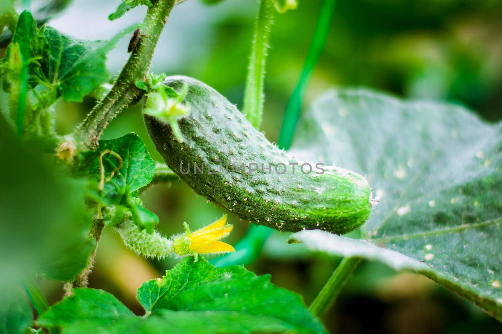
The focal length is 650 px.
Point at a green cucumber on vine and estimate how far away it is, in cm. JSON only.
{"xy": [255, 169], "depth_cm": 26.0}
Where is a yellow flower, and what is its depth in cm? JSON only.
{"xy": [204, 239], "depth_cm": 24.9}
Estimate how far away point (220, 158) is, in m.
0.256
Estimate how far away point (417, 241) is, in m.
0.309
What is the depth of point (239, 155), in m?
0.259
